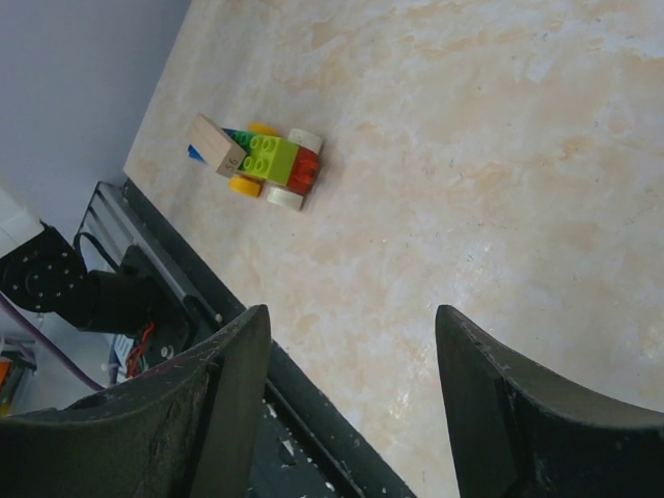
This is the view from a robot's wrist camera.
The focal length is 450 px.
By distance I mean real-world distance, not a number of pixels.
Straight-line distance, point (368, 131) to point (59, 28): 20 inches.
Straight-line distance, point (362, 325) to point (104, 212): 21 inches.
Straight-line distance, point (142, 99) to point (549, 419): 30 inches.
In this photo, of point (142, 99) and point (368, 131), the more distant one is point (142, 99).
Of point (549, 419) and point (285, 302), the more distant from the viewpoint is point (285, 302).
